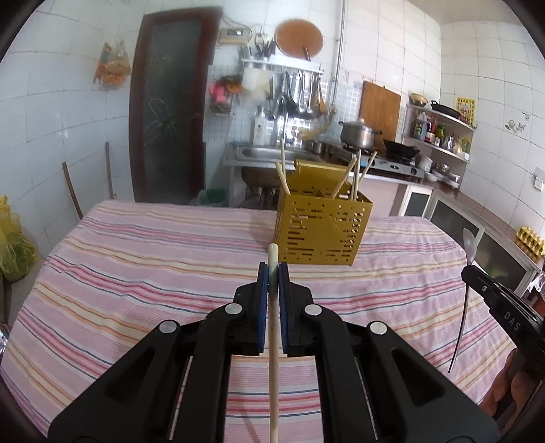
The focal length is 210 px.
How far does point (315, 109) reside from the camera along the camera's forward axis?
1381mm

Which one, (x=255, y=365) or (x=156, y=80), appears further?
(x=156, y=80)

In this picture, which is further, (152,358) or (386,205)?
(386,205)

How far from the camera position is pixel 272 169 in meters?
1.096

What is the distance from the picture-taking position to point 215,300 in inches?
10.51

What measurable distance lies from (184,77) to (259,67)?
546 mm

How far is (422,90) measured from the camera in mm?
1427

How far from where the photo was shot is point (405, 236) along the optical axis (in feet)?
1.572

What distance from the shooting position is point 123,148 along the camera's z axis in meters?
1.321

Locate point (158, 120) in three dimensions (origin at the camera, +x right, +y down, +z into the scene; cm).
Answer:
(-86.8, -73.1, 130.8)

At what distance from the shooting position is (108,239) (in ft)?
1.058

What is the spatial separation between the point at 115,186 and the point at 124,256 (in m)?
1.627

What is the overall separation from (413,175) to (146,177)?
6.806 feet

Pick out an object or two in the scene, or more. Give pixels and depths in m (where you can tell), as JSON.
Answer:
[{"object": "striped tablecloth", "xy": [136, 266], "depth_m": 0.287}, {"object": "perforated yellow caddy", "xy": [324, 227], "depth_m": 0.335}, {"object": "wooden chopstick", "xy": [273, 358]}]

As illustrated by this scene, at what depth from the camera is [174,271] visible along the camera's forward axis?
300mm

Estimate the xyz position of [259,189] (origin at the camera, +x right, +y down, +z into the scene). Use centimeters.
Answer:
(-8.2, -17.4, 131.1)
